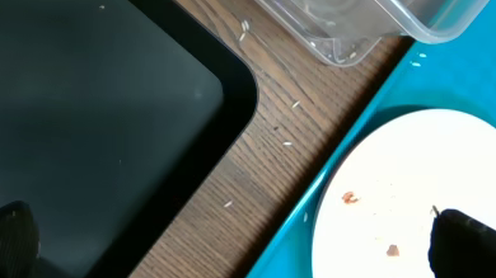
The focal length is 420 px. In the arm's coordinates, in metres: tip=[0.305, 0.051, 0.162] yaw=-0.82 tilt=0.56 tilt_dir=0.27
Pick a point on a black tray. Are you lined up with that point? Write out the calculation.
Black tray: pixel (34, 86)
Going straight down, the gripper lands at: (158, 141)
Gap right in the image ≈ -0.071 m
Gap up in the image ≈ 0.032 m
Image right, in the arm's axes = (cos(yaw), sin(yaw)) = (cos(-0.82), sin(-0.82)) = (0.682, -0.731)
Image up, in the arm's axes = (-sin(yaw), cos(yaw)) = (0.731, 0.682)
Move = gap right · image right + gap up · image up = -0.071 · (0.682, -0.731) + 0.032 · (0.731, 0.682) = (-0.025, 0.074) m
Goal = tip + move = (0.305, 0.051) + (-0.025, 0.074) = (0.280, 0.125) m
Length of the move = √((-0.025)² + 0.074²) = 0.078 m
Lined up (within 0.02 m)? 0.078 ≥ 0.02, so no
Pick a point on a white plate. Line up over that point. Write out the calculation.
White plate: pixel (435, 160)
Going straight down, the gripper lands at: (158, 141)
Gap right in the image ≈ 0.202 m
Gap up in the image ≈ -0.017 m
Image right, in the arm's axes = (cos(yaw), sin(yaw)) = (cos(-0.82), sin(-0.82)) = (0.682, -0.731)
Image up, in the arm's axes = (-sin(yaw), cos(yaw)) = (0.731, 0.682)
Move = gap right · image right + gap up · image up = 0.202 · (0.682, -0.731) + (-0.017) · (0.731, 0.682) = (0.125, -0.159) m
Goal = tip + move = (0.305, 0.051) + (0.125, -0.159) = (0.430, -0.108) m
Length of the move = √(0.125² + (-0.159)²) = 0.202 m
Already lined up (within 0.02 m)? 0.202 ≥ 0.02, so no
